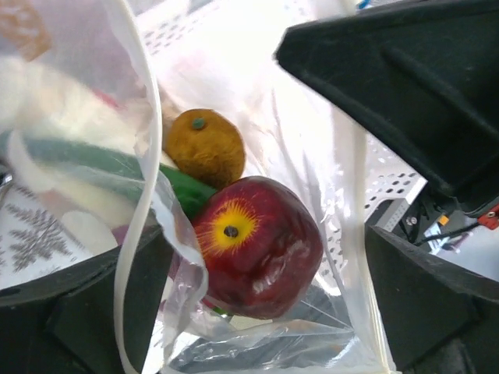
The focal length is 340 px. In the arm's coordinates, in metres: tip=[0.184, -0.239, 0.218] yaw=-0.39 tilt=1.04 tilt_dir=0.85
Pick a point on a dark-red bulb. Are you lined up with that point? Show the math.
Dark-red bulb: pixel (256, 245)
Spot straight below the gripper: (252, 231)
Gap right in the picture ≈ 0.002 m
Gap up in the picture ≈ -0.007 m
Picture right, in the arm's axes = (cos(yaw), sin(yaw)) = (cos(-0.39), sin(-0.39)) = (0.925, -0.380)
Picture up, in the arm's axes = (-sin(yaw), cos(yaw)) = (0.380, 0.925)
Move = gap right × picture right + gap up × picture up = 0.002 × (0.925, -0.380) + (-0.007) × (0.380, 0.925) = (-0.001, -0.007) m
Goal = tip + move = (0.184, -0.239) + (-0.001, -0.007) = (0.183, -0.246) m
Distance to move = √((-0.001)² + (-0.007)²) = 0.007 m
Lined up (within 0.02 m)? 0.007 < 0.02, so yes
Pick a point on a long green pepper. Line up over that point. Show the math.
Long green pepper: pixel (184, 189)
Spot straight below the gripper: (252, 231)
Gap right in the picture ≈ -0.023 m
Gap up in the picture ≈ 0.023 m
Picture right, in the arm's axes = (cos(yaw), sin(yaw)) = (cos(-0.39), sin(-0.39)) = (0.925, -0.380)
Picture up, in the arm's axes = (-sin(yaw), cos(yaw)) = (0.380, 0.925)
Move = gap right × picture right + gap up × picture up = -0.023 × (0.925, -0.380) + 0.023 × (0.380, 0.925) = (-0.013, 0.030) m
Goal = tip + move = (0.184, -0.239) + (-0.013, 0.030) = (0.171, -0.209) m
Distance to move = √((-0.013)² + 0.030²) = 0.033 m
Already lined up (within 0.02 m)? 0.033 ≥ 0.02, so no
